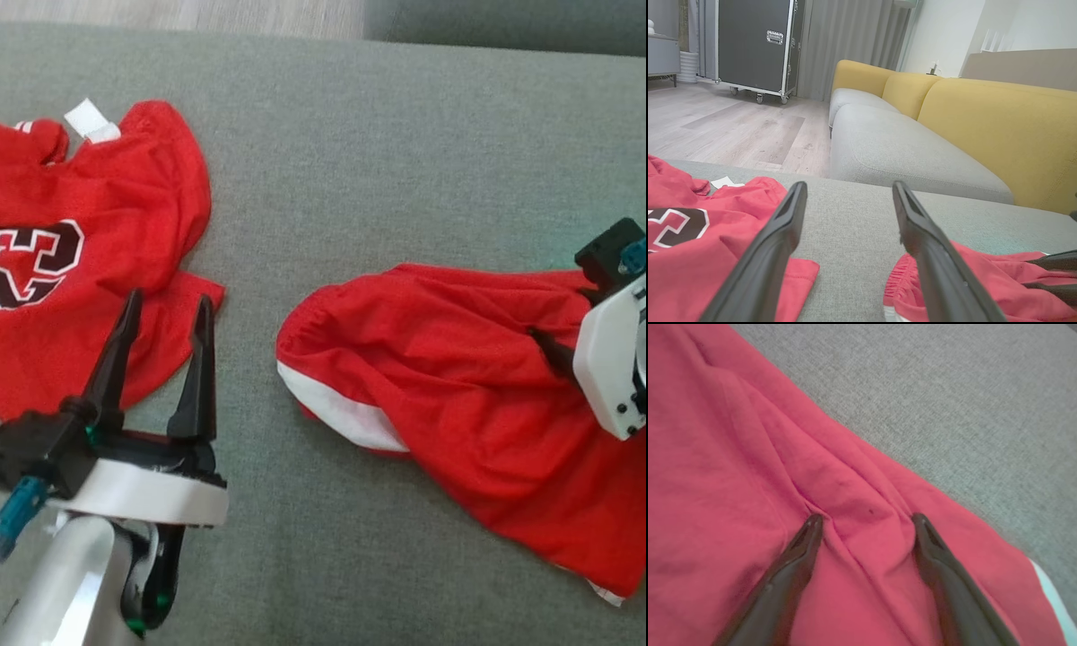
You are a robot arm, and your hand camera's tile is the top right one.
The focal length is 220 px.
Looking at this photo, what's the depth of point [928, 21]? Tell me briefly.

Looking through the camera, point [928, 21] is about 2.60 m away.

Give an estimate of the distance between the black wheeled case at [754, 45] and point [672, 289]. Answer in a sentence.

The segment joining the black wheeled case at [754, 45] and point [672, 289] has a length of 2.58 m.

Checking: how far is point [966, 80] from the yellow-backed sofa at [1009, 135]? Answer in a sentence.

The estimated distance from the yellow-backed sofa at [1009, 135] to point [966, 80] is 0.58 m.

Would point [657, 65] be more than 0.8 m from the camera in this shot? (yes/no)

Yes

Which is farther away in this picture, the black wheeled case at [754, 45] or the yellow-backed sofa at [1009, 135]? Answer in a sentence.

Of the black wheeled case at [754, 45] and the yellow-backed sofa at [1009, 135], the camera is farther from the black wheeled case.

